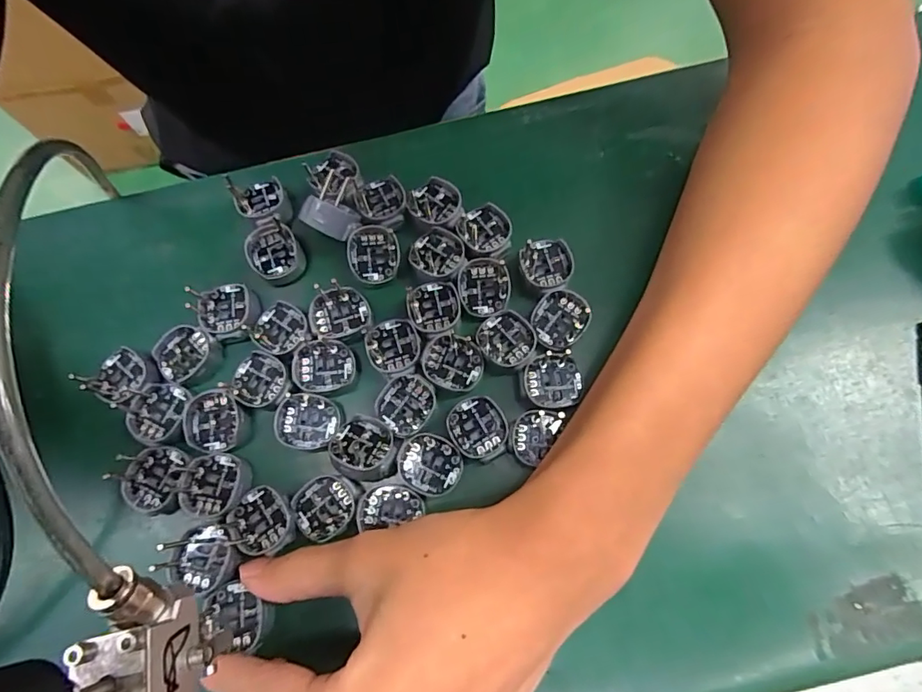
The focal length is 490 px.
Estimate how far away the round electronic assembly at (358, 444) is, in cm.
21.3
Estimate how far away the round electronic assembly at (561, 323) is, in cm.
22.9
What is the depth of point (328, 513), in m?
0.209
